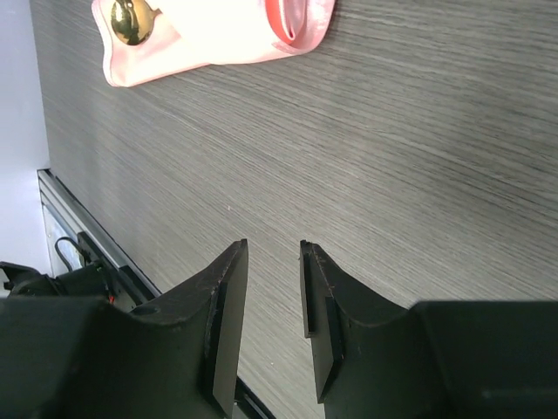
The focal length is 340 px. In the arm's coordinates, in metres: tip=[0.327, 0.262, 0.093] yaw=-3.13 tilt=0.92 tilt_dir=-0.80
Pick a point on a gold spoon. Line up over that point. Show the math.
Gold spoon: at (132, 17)
Spot straight below the gripper: (362, 214)
Error right in the image ≈ -0.207 m
Error up in the image ≈ 0.135 m
Image right, in the arm's axes = (cos(yaw), sin(yaw)) = (cos(-3.13), sin(-3.13)) = (-1.000, -0.012)
Image up, in the arm's axes = (-sin(yaw), cos(yaw)) = (0.012, -1.000)
Move = error right * image right + error up * image up = -0.207 * (-1.000, -0.012) + 0.135 * (0.012, -1.000) = (0.209, -0.133) m
New position = tip + move = (0.327, 0.262) + (0.209, -0.133) = (0.536, 0.129) m
Distance to move = sqrt(0.209^2 + (-0.133)^2) = 0.248 m
Lined up before moving (within 0.02 m)? 0.248 >= 0.02, so no
